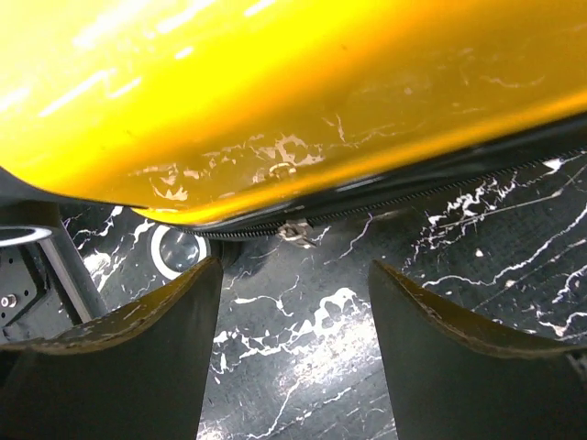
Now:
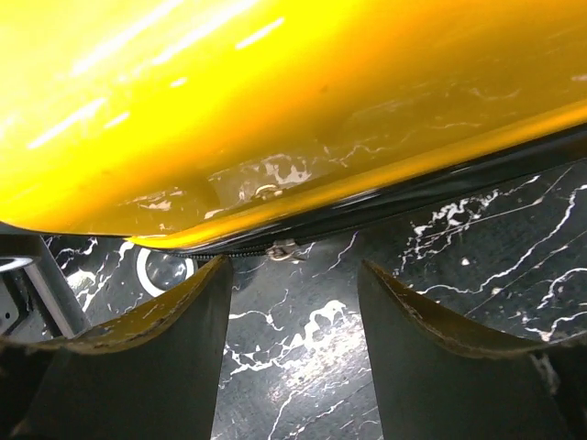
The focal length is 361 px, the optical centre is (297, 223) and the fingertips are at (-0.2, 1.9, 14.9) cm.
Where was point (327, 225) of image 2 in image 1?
[339, 205]
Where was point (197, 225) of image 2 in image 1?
[210, 202]
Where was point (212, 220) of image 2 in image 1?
[224, 197]
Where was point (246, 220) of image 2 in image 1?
[259, 198]
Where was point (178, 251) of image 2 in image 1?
[192, 228]
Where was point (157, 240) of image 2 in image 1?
[171, 215]
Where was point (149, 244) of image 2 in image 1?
[164, 219]
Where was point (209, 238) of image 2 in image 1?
[222, 215]
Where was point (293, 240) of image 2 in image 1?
[305, 220]
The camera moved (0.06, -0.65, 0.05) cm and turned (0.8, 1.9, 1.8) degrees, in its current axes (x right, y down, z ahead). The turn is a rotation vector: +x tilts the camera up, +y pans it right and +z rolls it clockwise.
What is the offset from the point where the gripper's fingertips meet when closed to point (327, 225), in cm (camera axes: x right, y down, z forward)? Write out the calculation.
In image 1: (339, 205)
Lens distortion: small
Corrected for the turn = (339, 205) rotated by (-0.8, -1.9, -1.8) degrees = (326, 209)
Shift in y = 209 - 225 = -16 px
Pixels from centre = 209 - 223 = -14 px
Depth = (focal length * move down - pixels from centre * move ahead) / shift = (361 * (-0.65) - (-14) * 0.05) / (-16) = (-234.65 - (-0.7)) / (-16) = -233.95 / (-16) = 14.6 cm
Right of the camera = (x - centre x) * depth / focal length = (327 - 297) * 14.6 / 361 = 1.2 cm
Down from the camera = (y - centre y) * depth / focal length = (225 - 223) * 14.6 / 361 = 0.1 cm
From the fingertips = (right, down, depth) - fingertips = (1.2, 0.1, 14.6) - (-0.2, 1.9, 14.9) = (1.4, -1.8, -0.3) cm
Is that point where the fingertips would close? maybe
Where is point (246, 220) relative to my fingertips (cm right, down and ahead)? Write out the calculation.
In image 1: (259, 198)
Lens distortion: small
Corrected for the turn = (259, 198) rotated by (-0.8, -1.9, -1.8) degrees = (246, 204)
Shift in y = 204 - 220 = -16 px
Pixels from centre = 204 - 223 = -19 px
Depth = (focal length * move down - pixels from centre * move ahead) / shift = (361 * (-0.65) - (-19) * 0.05) / (-16) = (-234.65 - (-0.95)) / (-16) = -233.7 / (-16) = 14.6 cm
Right of the camera = (x - centre x) * depth / focal length = (246 - 297) * 14.6 / 361 = -2.1 cm
Down from the camera = (y - centre y) * depth / focal length = (220 - 223) * 14.6 / 361 = -0.1 cm
From the fingertips = (right, down, depth) - fingertips = (-2.1, -0.1, 14.6) - (-0.2, 1.9, 14.9) = (-1.9, -2.0, -0.3) cm
Is that point where the fingertips would close? maybe
